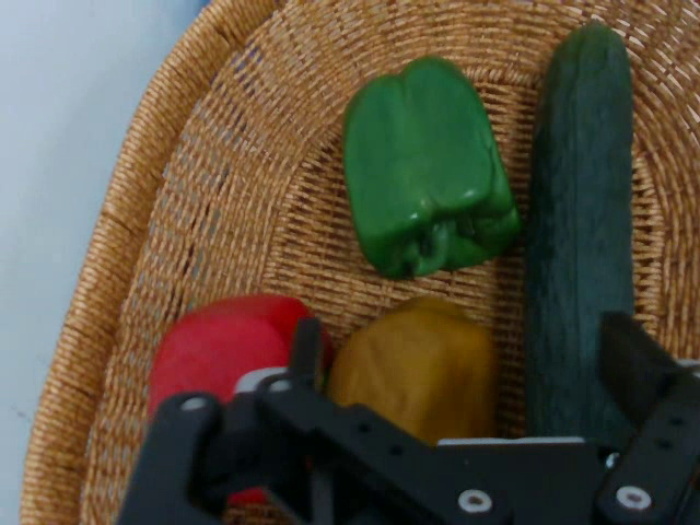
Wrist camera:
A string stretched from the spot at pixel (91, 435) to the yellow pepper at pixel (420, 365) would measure 5.1 in.
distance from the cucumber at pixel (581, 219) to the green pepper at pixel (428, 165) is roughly 2.3 in
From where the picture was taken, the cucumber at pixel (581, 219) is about 9.6 in away.
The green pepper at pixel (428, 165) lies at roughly 9.8 in from the camera.
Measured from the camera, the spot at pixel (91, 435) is 10.1 in away.
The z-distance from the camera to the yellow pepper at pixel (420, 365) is 9.1 in.
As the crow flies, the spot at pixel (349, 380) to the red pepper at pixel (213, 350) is 2.0 in.
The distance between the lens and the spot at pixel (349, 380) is 9.5 in.
